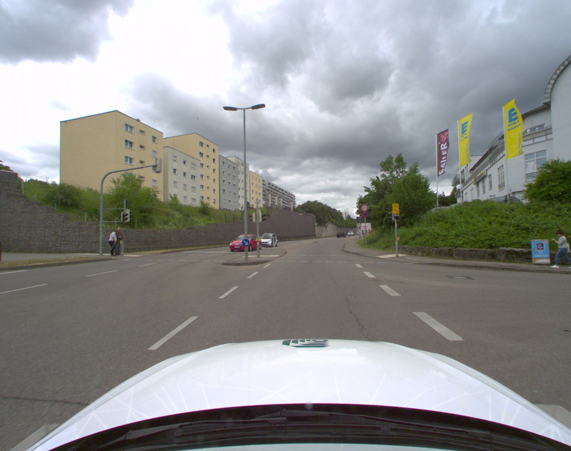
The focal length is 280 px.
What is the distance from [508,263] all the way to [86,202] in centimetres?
3133

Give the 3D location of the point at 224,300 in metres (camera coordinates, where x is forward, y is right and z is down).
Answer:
(6.49, -1.39, 1.70)

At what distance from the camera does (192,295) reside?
7.12 metres

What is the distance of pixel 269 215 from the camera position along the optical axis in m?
54.4

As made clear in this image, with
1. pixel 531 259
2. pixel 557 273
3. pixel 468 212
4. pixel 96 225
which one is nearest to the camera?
pixel 557 273

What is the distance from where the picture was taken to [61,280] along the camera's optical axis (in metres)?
9.63

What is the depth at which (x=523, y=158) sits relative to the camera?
30.1 metres

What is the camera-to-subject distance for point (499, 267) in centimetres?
1182

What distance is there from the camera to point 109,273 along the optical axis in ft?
36.7

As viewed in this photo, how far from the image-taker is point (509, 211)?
15.2 metres

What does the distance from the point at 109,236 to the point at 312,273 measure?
15051 millimetres

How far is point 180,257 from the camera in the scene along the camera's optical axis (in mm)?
18550

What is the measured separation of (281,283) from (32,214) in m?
21.4

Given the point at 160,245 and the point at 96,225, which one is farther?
the point at 160,245

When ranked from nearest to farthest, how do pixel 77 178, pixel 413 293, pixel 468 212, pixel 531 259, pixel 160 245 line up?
pixel 413 293, pixel 531 259, pixel 468 212, pixel 160 245, pixel 77 178

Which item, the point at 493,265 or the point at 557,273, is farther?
the point at 493,265

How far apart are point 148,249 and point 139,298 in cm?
1927

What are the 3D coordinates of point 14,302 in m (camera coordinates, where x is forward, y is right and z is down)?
(6.66, -6.05, 1.72)

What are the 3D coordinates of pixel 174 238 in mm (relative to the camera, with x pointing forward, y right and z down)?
(27919, -10667, 1299)

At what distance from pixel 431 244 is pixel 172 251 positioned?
759 inches

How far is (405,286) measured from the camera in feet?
26.0

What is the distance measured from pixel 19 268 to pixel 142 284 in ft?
26.7

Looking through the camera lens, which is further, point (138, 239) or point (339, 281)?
point (138, 239)
